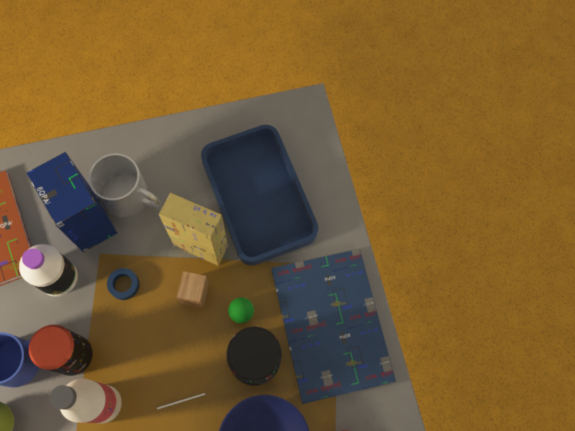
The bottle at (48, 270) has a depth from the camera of 1.03 m.
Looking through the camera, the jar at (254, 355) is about 1.01 m away.
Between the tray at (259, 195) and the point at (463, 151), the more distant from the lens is the point at (463, 151).
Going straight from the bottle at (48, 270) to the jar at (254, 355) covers 0.34 m.
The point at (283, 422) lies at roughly 1.07 m from the camera.
